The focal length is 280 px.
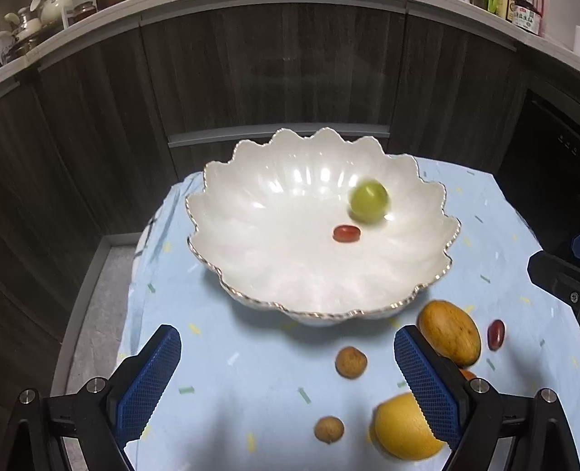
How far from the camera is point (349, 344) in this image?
0.772 ft

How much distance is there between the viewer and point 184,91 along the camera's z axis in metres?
0.564

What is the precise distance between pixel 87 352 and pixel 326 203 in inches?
33.97

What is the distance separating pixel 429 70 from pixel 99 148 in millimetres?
893

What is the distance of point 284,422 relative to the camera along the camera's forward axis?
18.8 centimetres

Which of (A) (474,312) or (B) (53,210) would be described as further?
(B) (53,210)

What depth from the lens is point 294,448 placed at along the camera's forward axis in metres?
0.172

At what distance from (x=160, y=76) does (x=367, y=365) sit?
0.682 meters

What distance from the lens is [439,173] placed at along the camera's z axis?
1.366ft

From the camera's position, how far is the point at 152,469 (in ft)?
0.480

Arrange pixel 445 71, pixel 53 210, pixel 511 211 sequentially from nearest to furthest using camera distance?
pixel 511 211 < pixel 445 71 < pixel 53 210

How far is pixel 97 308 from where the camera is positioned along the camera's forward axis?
77.7 centimetres

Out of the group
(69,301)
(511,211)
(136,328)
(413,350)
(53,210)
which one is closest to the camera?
(413,350)

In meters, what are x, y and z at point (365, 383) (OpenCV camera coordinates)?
(0.066, 0.127, 0.210)

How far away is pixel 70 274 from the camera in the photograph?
67.7 centimetres

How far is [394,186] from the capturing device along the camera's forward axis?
1.121ft

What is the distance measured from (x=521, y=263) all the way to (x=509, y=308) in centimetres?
8.4

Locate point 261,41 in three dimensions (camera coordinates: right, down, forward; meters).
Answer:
(-0.059, -0.419, 0.494)

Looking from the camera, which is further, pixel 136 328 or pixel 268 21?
pixel 268 21

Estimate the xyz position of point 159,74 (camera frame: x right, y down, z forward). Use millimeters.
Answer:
(-299, -379, 519)

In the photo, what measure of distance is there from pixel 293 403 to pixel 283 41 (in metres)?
0.632

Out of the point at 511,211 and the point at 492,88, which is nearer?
the point at 511,211

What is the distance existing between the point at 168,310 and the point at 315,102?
561 mm
